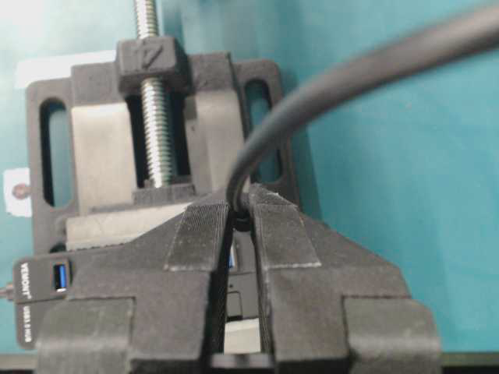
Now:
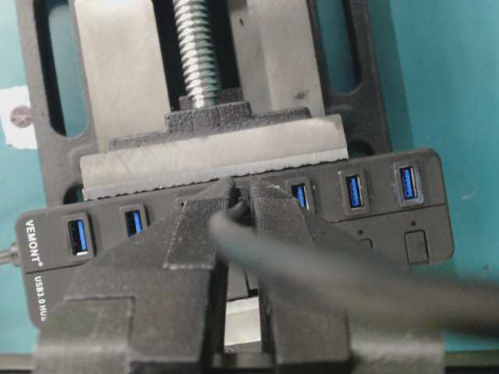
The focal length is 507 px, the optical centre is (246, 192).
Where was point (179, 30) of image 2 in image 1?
[146, 133]
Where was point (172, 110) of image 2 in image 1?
[138, 188]
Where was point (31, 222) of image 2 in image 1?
[25, 265]
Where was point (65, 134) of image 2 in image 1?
[54, 205]
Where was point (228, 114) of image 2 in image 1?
[179, 192]
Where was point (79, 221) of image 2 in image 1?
[61, 266]
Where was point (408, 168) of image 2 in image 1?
hidden
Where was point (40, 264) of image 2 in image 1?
[29, 297]
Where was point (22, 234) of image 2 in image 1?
[17, 274]
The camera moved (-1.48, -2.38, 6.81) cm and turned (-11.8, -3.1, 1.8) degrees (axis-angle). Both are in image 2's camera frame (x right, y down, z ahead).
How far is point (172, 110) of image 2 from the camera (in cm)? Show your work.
In image 1: (138, 188)
Lens distortion: small
Without the rotation = (138, 188) rotated by (11.8, 3.1, -1.8) degrees = (163, 86)
Parallax in y = 86 - 110 = -24 px
Pixels from centre = 86 - 192 = -106 px
Depth = (focal length · move down - pixels from centre · move ahead) / parallax = (507 · (-2.38) - (-106) · 6.81) / (-24) = (-1206.66 - (-721.86)) / (-24) = -484.8 / (-24) = 20.2 cm
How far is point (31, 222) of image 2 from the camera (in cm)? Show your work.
In image 1: (25, 265)
Lens distortion: small
Without the rotation = (25, 265) rotated by (11.8, 3.1, -1.8) degrees = (60, 166)
Parallax in y = 166 - 222 = -56 px
Pixels from centre = 166 - 192 = -26 px
Depth = (focal length · move down - pixels from centre · move ahead) / parallax = (507 · (-2.38) - (-26) · 6.81) / (-56) = (-1206.66 - (-177.06)) / (-56) = -1029.6 / (-56) = 18.4 cm
